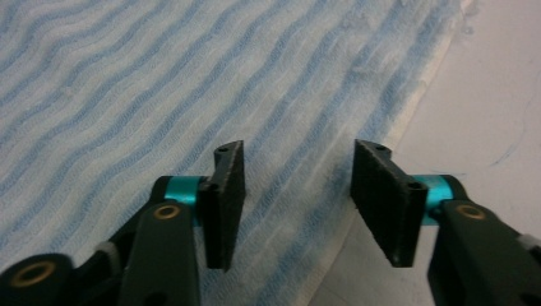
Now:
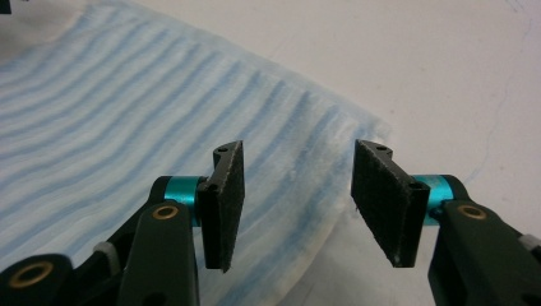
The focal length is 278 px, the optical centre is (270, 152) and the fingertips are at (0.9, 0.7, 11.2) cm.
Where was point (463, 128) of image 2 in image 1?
[497, 98]
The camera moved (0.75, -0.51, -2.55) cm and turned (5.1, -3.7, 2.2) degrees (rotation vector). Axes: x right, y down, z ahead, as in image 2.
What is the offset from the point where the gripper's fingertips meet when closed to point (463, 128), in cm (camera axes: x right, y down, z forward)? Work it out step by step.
In image 1: (497, 98)
Lens distortion: small
With the camera's turn undone = (497, 98) rotated by (-5.1, 3.7, -2.2) degrees = (523, 112)
Shift in x = 523 − 463 = 60 px
Pixels from centre = 523 − 270 = 253 px
Depth = (focal length × move right − pixels from centre × move ahead) ÷ shift = (278 × 0.75 − 253 × (-2.55)) ÷ 60 = (208.5 − (-645.15)) ÷ 60 = 853.65 ÷ 60 = 14.2 cm
Right of the camera ≈ 10.0 cm
Down from the camera ≈ -1.3 cm
From the fingertips = (right, down, depth) − fingertips = (10.0, -1.3, 14.2) − (0.9, 0.7, 11.2) = (9.1, -2.0, 3.0) cm
Between the fingers? no
